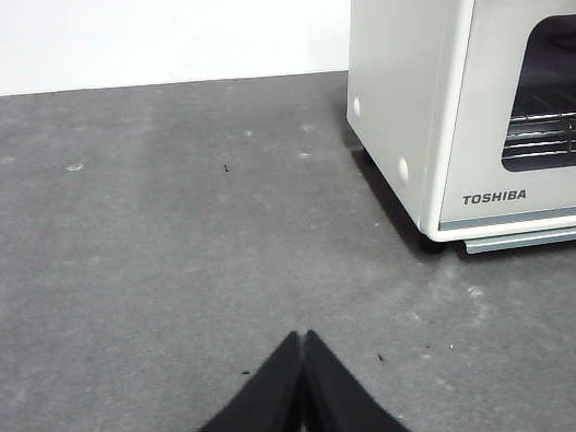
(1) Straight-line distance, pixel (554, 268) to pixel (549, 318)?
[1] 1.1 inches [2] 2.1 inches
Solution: [2] 2.1 inches
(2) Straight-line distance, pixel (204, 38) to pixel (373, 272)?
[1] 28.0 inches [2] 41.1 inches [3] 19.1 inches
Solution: [3] 19.1 inches
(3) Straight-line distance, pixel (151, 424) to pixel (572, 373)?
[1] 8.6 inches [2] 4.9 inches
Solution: [1] 8.6 inches
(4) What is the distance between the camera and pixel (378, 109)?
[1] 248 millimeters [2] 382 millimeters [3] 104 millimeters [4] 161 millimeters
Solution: [2] 382 millimeters
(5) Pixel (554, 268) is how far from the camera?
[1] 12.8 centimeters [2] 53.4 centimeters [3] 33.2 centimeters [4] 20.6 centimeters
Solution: [3] 33.2 centimeters
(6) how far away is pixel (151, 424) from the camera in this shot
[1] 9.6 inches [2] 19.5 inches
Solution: [1] 9.6 inches
